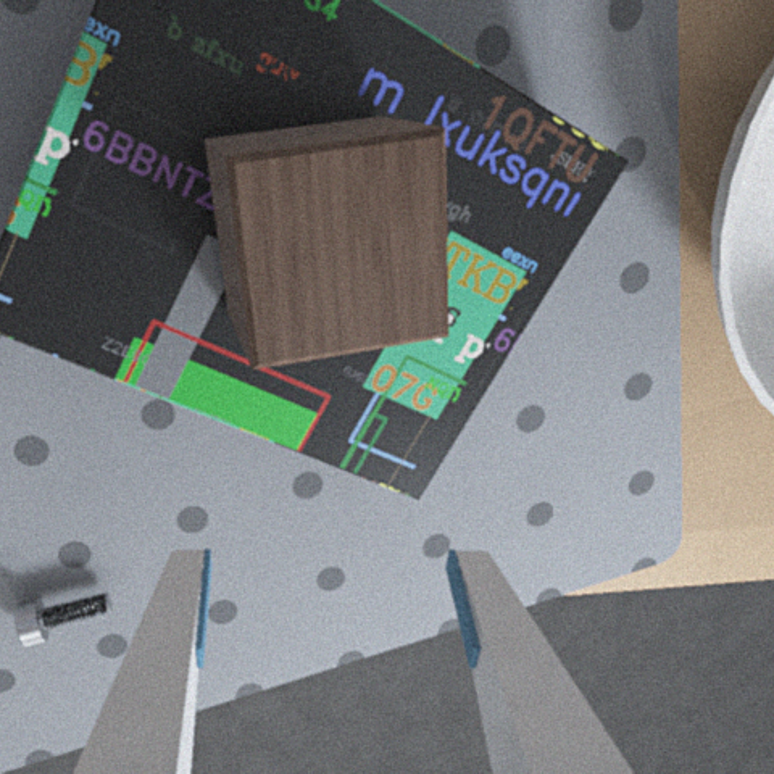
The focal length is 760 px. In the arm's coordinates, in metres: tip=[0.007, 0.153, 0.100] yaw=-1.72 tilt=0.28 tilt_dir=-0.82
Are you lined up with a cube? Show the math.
Cube: at (332, 237)
Going straight down, the gripper lands at: (251, 374)
Error right in the image ~ 0.010 m
Error up in the image ~ 0.046 m
Image right, in the arm's axes = (cos(yaw), sin(yaw)) = (cos(-1.72), sin(-1.72)) = (-0.149, -0.989)
Image up, in the arm's axes = (-sin(yaw), cos(yaw)) = (0.989, -0.149)
Move = error right * image right + error up * image up = 0.010 * (-0.149, -0.989) + 0.046 * (0.989, -0.149) = (0.044, -0.017) m
Goal = tip + move = (0.007, 0.153) + (0.044, -0.017) = (0.051, 0.136) m
Length of the move = sqrt(0.044**2 + (-0.017)**2) = 0.047 m
Lined up (within 0.02 m)? 0.047 >= 0.02, so no
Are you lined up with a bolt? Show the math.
Bolt: at (44, 618)
Going straight down, the gripper lands at: (251, 374)
Error right in the image ~ -0.067 m
Error up in the image ~ -0.099 m
Image right, in the arm's axes = (cos(yaw), sin(yaw)) = (cos(-1.72), sin(-1.72)) = (-0.149, -0.989)
Image up, in the arm's axes = (-sin(yaw), cos(yaw)) = (0.989, -0.149)
Move = error right * image right + error up * image up = -0.067 * (-0.149, -0.989) + (-0.099) * (0.989, -0.149) = (-0.088, 0.081) m
Goal = tip + move = (0.007, 0.153) + (-0.088, 0.081) = (-0.081, 0.234) m
Length of the move = sqrt((-0.088)**2 + 0.081**2) = 0.120 m
Lined up (within 0.02 m)? 0.120 >= 0.02, so no
